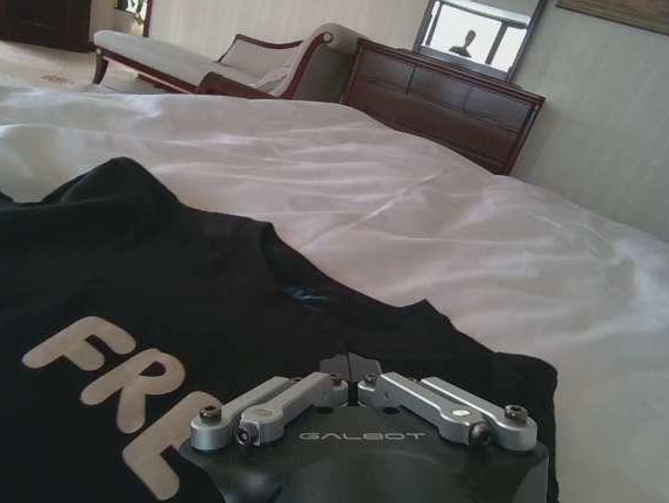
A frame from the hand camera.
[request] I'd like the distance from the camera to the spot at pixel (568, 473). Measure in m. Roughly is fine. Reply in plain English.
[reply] The camera is separated from the spot at pixel (568, 473) by 0.29 meters.
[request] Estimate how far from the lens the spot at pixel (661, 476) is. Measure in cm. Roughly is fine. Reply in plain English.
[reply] The camera is separated from the spot at pixel (661, 476) by 32 centimeters.
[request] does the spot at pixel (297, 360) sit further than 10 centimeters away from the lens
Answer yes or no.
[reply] yes
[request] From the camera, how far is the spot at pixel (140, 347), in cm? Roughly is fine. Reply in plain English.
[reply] From the lens, the spot at pixel (140, 347) is about 26 centimeters away.
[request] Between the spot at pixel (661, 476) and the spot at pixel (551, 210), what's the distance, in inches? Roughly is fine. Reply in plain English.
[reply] The spot at pixel (661, 476) and the spot at pixel (551, 210) are 29 inches apart.
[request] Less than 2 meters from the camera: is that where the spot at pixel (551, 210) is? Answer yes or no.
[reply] yes
